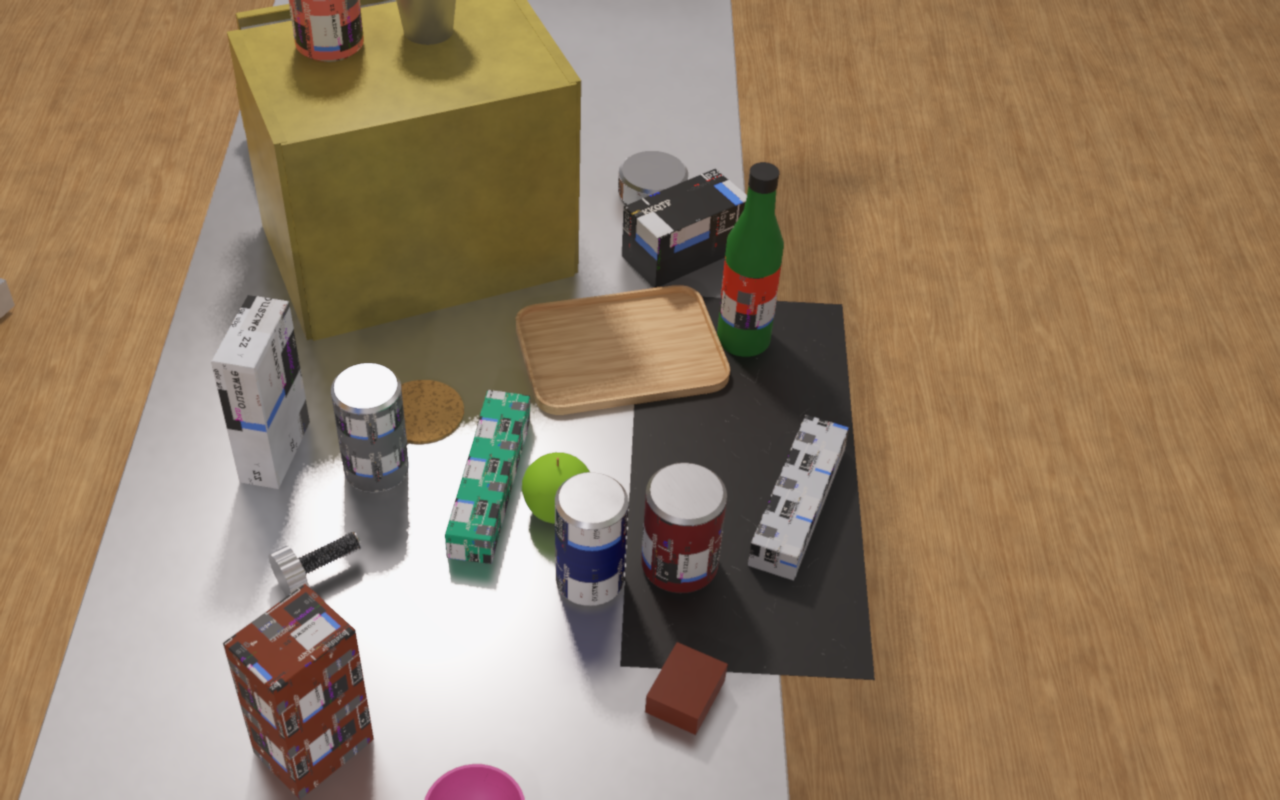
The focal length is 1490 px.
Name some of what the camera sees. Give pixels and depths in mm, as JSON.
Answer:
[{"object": "bolt", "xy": [301, 566], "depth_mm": 1363}]

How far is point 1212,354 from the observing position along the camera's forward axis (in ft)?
8.789

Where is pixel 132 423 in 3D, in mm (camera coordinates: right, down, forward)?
(-838, 39, 2457)

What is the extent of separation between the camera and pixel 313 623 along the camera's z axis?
1.172 m

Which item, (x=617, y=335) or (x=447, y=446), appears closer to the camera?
(x=447, y=446)

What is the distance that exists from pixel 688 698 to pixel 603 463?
305mm

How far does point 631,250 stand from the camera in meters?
1.717

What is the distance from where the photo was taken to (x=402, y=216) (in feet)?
5.105

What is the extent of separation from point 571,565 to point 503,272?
0.439 m

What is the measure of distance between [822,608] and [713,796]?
226 mm

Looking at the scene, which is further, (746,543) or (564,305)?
(564,305)

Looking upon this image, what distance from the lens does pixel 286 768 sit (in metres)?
1.223

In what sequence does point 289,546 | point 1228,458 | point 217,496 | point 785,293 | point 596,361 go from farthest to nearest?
point 785,293 → point 1228,458 → point 596,361 → point 217,496 → point 289,546

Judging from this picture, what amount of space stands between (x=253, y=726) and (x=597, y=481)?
36.1 cm

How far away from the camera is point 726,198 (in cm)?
170.6

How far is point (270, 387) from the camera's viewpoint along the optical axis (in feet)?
4.620

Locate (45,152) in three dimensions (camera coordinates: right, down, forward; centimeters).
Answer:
(-117.6, -48.9, 294.4)

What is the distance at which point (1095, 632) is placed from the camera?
224.5cm
